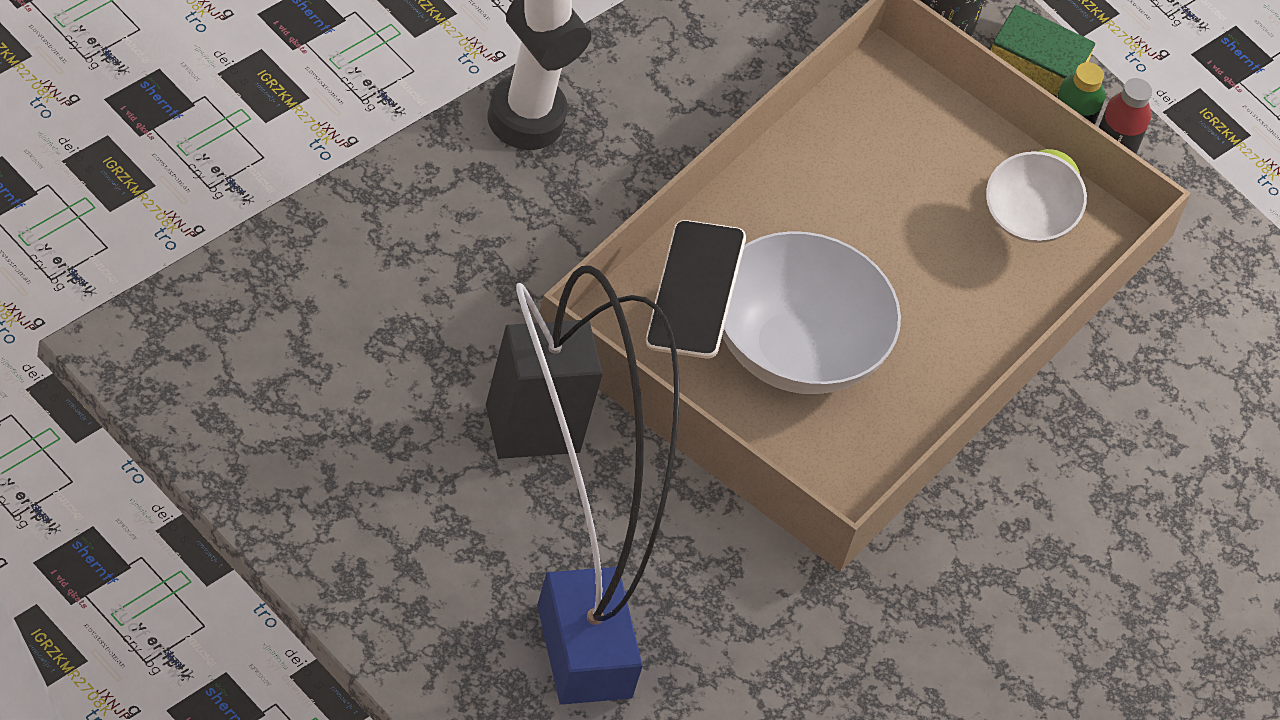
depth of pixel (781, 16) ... 5.3 m.
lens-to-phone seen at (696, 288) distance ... 4.9 m.
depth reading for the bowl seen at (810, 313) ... 5.0 m.
